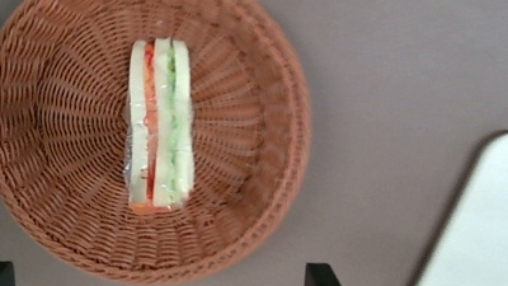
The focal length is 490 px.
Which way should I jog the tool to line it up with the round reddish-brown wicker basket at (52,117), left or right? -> The round reddish-brown wicker basket at (52,117)? left.
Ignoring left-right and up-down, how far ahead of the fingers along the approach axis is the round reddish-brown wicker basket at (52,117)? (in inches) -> About 12.7 inches along the axis.
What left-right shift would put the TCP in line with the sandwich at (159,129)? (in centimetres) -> Close to 1.9 centimetres left.
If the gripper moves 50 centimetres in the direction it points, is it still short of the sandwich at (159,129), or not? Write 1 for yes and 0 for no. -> 0
